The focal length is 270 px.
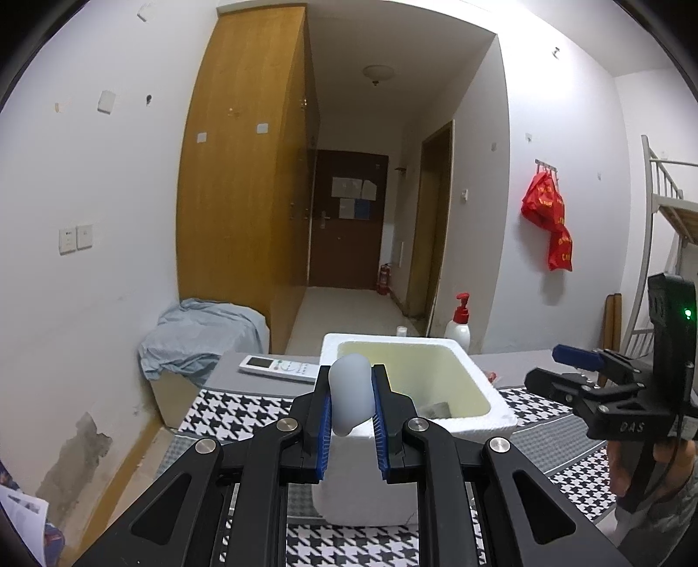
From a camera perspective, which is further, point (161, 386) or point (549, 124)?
point (549, 124)

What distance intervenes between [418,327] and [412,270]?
25.31 inches

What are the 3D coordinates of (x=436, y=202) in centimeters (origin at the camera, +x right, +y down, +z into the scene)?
(92.0, -108.7, 264.6)

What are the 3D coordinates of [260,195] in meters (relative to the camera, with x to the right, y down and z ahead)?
(-0.466, -0.558, 1.255)

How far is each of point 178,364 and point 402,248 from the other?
2909 mm

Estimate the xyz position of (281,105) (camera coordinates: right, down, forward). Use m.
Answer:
(-0.369, -1.048, 1.101)

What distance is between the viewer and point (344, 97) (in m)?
2.57

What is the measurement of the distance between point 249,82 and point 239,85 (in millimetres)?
62

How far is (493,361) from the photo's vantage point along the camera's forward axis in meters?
0.60

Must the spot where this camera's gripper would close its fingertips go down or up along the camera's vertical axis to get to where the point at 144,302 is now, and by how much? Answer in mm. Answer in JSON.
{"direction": "up", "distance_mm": 40}

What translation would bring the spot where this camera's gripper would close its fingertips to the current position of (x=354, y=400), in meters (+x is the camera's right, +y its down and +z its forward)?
(0.001, -0.001, -0.041)

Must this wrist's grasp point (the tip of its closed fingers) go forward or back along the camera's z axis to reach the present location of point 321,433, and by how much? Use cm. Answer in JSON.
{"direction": "back", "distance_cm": 5.8}

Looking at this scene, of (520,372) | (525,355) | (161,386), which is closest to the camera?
(520,372)

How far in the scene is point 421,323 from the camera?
2.86 metres

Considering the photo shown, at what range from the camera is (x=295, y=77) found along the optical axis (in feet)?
3.88

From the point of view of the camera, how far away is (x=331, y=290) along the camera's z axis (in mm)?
3899

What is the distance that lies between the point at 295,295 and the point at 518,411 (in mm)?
2336

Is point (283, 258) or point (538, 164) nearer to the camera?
point (538, 164)

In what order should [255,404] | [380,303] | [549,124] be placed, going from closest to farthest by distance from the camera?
[255,404]
[549,124]
[380,303]

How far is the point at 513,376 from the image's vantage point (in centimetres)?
53.8

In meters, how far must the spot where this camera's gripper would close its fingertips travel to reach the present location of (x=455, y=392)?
0.20

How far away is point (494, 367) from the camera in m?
0.58

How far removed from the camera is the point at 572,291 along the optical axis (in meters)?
1.43

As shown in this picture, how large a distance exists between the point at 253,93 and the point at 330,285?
3117mm

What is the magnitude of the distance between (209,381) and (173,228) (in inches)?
47.47

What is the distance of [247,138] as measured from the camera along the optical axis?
3.751ft

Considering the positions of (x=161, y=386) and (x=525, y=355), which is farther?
(x=161, y=386)
